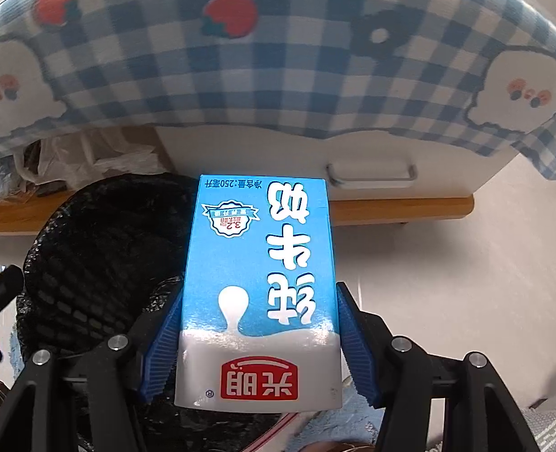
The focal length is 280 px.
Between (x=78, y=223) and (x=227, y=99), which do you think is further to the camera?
(x=78, y=223)

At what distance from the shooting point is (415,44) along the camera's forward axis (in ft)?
0.33

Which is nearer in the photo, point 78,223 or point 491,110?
point 491,110

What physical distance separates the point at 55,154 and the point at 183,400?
0.37 metres

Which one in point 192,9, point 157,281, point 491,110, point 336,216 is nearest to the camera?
point 192,9

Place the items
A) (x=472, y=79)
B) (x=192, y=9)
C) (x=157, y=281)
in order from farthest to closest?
(x=157, y=281) → (x=472, y=79) → (x=192, y=9)

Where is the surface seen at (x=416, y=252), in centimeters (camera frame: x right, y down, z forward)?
(27.2, 5.3, 49.9)

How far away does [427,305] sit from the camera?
46.4 cm

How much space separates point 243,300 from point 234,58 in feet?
0.35

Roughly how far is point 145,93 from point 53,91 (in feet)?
0.19

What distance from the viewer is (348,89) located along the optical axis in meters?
0.13

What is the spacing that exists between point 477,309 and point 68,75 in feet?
2.28

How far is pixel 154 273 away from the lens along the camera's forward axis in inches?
16.11

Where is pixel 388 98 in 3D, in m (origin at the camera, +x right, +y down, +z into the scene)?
(0.063, -0.071, 0.136)

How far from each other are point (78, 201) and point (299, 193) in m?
0.23

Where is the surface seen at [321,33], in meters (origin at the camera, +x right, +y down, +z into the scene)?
(0.020, -0.082, 0.098)

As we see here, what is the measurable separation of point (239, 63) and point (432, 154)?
0.748 feet

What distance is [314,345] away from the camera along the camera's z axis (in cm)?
10.0

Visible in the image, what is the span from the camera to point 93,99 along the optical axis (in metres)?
0.12

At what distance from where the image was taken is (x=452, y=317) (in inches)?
18.00

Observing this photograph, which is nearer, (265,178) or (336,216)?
(265,178)

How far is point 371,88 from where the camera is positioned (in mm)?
129

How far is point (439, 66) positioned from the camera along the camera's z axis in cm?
11.0
